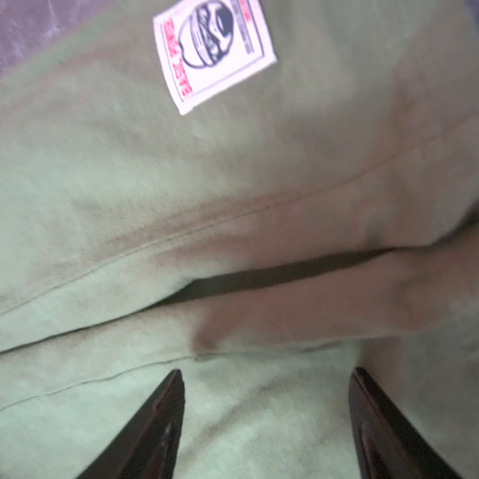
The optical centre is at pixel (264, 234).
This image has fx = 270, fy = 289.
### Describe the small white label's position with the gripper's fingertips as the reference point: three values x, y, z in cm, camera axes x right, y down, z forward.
[-1.7, -11.6, 0.2]

